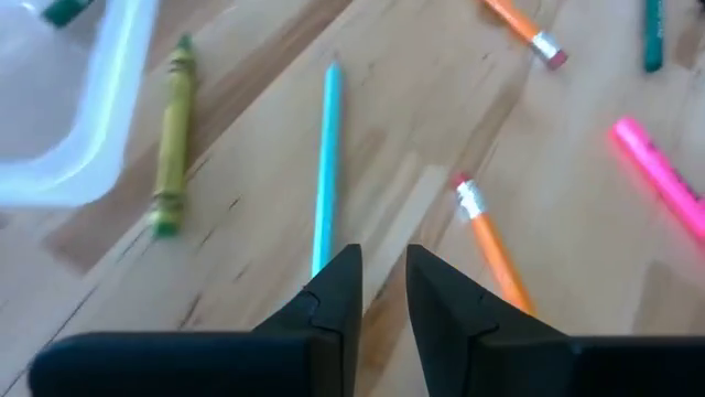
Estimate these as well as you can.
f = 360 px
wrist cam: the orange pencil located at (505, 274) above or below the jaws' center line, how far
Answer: Down 2.0 centimetres
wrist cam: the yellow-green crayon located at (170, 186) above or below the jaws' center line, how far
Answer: Up 1.5 centimetres
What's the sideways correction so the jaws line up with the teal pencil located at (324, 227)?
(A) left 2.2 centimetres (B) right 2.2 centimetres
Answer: A
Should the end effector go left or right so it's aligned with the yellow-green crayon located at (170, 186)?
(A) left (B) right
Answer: A
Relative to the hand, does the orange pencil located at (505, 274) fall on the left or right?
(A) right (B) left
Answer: A
